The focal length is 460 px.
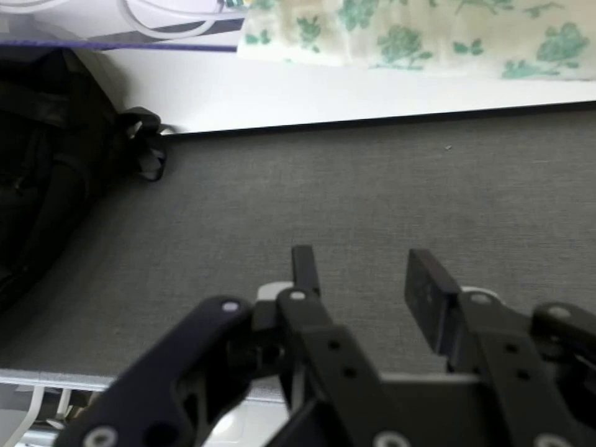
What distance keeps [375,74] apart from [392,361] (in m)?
0.388

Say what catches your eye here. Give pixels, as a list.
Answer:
- cloth [451,40]

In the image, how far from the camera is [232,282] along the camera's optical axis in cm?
56.6

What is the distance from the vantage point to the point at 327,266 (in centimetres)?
55.4

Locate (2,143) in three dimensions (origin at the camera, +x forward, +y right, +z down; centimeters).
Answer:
(58.6, -38.9, -10.5)

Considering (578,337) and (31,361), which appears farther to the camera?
(31,361)

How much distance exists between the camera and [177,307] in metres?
0.555

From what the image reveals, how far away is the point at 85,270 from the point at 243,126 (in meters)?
0.325

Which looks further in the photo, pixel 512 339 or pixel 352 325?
pixel 352 325

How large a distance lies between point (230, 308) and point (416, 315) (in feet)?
0.248

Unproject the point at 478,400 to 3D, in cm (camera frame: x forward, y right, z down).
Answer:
(9.2, 3.6, 3.5)

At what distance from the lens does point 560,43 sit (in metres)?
0.155

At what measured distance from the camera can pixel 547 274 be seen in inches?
19.35

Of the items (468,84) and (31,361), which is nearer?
(31,361)

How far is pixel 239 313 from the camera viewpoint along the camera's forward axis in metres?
0.116

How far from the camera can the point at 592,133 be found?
0.613 meters

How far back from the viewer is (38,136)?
605 millimetres

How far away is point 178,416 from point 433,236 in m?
0.505
